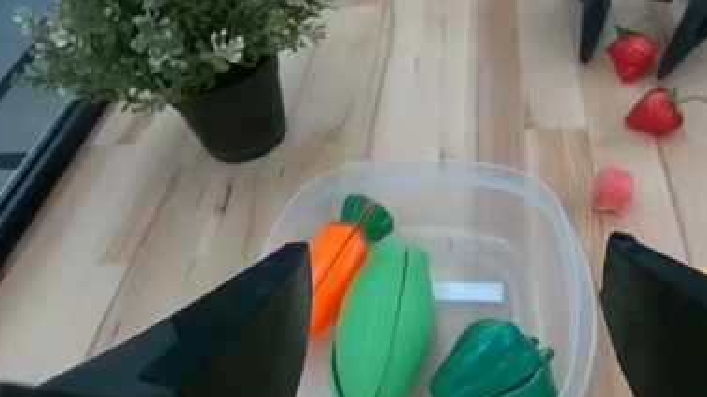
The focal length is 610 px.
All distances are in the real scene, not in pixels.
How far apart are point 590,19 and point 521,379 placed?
0.313 metres

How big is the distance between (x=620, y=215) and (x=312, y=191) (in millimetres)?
190

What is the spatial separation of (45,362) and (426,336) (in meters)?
0.234

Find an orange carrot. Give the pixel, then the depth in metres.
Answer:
(334, 258), 0.334 metres

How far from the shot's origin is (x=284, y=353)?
90 millimetres

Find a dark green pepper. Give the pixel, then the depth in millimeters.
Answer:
(493,375), 271 millimeters

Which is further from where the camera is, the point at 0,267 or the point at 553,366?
the point at 0,267

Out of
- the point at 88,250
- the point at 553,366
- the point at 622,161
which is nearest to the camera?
the point at 553,366

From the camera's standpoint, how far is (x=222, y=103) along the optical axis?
1.346 feet

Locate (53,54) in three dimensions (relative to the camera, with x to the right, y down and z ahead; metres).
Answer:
(-0.174, -0.084, 0.358)

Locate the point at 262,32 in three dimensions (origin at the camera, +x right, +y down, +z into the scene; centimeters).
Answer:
(-5.3, -9.8, 35.4)

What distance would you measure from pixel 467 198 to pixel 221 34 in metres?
0.173

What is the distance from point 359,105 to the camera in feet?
1.589

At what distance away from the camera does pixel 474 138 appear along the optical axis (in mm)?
435

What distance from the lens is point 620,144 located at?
15.93 inches

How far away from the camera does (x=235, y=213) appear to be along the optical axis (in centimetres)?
43.0

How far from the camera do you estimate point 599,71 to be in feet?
1.505

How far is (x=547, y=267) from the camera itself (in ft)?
1.085

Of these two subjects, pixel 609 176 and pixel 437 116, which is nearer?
pixel 609 176

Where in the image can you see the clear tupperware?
[551, 222]
